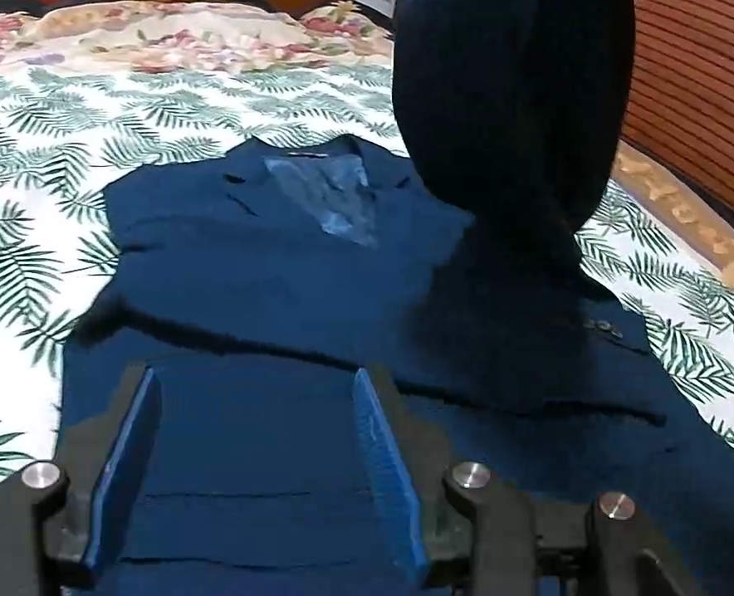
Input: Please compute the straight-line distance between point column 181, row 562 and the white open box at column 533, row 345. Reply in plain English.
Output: I don't see a white open box.
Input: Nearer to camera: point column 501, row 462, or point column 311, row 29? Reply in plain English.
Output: Depth-wise, of point column 501, row 462 and point column 311, row 29, the nearer is point column 501, row 462.
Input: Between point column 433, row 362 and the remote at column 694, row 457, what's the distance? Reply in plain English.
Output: There isn't a remote in this view.
